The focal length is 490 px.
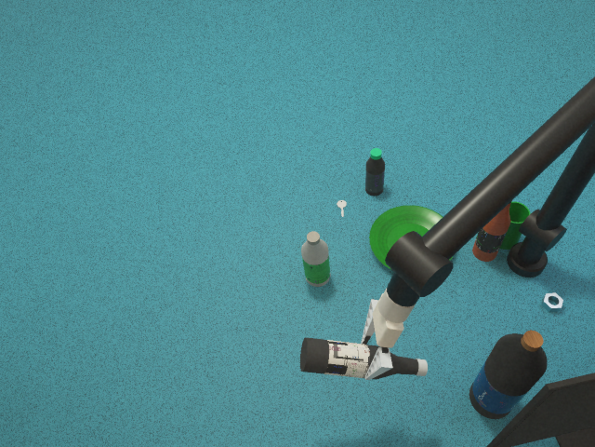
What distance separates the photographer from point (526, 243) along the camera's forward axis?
113.8 cm

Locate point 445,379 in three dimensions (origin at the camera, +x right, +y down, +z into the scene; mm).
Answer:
(326, 342, 1069)

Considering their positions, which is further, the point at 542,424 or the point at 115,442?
the point at 115,442

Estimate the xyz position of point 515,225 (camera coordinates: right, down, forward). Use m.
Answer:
(0.522, 0.006, 1.165)

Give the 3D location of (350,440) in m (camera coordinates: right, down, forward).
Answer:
(0.111, 0.452, 1.013)

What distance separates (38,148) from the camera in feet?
5.43

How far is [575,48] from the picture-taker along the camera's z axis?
1696 mm

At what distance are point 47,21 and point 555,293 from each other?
224.8cm

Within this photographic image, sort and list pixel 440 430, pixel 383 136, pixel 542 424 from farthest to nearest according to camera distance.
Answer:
pixel 383 136 → pixel 440 430 → pixel 542 424

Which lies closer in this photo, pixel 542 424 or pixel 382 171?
pixel 542 424

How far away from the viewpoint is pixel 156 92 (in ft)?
5.82

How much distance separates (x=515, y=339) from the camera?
2.715 feet

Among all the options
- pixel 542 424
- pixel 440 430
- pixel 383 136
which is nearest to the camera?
pixel 542 424

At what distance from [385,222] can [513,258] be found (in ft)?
1.08

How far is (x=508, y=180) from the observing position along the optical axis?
709 mm

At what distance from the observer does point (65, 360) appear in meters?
1.18

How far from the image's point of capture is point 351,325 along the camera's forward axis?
116.5cm

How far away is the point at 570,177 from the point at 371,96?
81.6 centimetres

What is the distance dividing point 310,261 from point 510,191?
53.4cm

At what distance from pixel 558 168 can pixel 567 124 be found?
75.4cm

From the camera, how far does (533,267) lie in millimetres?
1171

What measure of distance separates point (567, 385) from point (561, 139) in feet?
1.14

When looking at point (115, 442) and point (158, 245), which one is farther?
point (158, 245)
